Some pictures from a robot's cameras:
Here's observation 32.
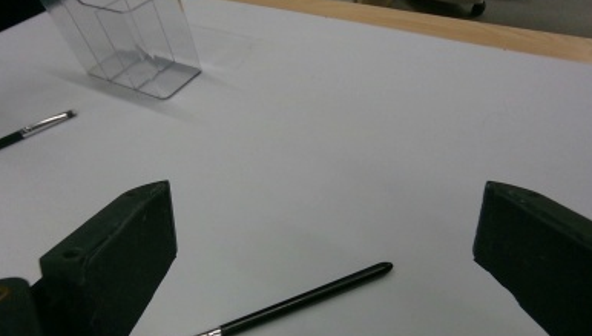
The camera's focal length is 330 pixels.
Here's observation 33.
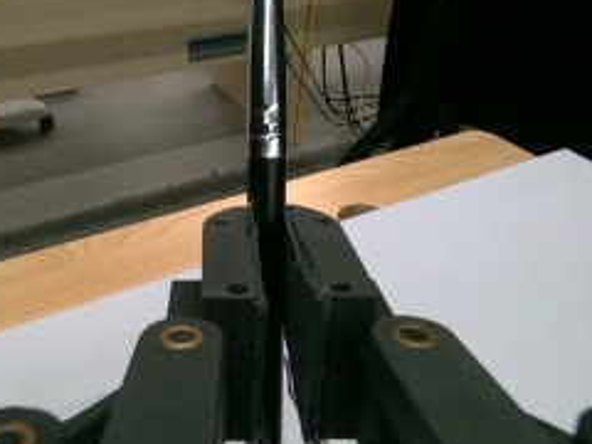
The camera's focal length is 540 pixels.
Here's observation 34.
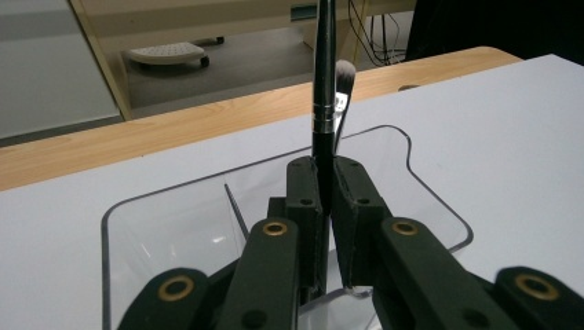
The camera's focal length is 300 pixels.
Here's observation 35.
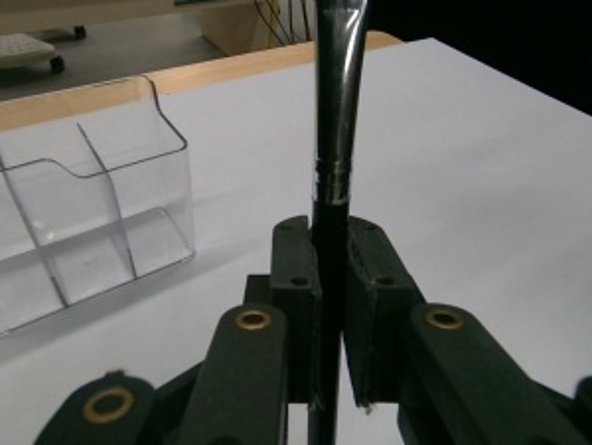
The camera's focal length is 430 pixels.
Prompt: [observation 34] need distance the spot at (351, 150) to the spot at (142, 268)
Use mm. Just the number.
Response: 102

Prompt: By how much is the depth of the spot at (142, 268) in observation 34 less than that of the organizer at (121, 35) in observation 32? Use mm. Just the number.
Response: 170

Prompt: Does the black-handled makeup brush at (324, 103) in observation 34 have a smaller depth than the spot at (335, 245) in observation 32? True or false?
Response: True

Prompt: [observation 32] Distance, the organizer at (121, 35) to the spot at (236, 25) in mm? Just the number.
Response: 169

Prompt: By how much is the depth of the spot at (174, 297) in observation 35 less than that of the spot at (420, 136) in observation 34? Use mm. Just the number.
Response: 47

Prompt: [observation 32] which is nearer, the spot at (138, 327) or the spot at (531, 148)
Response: spot at (138, 327)

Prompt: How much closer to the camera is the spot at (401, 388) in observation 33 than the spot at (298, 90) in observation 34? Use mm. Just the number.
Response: 339

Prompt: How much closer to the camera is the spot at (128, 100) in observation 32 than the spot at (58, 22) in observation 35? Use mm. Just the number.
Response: 915

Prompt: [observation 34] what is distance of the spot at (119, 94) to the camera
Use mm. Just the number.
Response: 1215

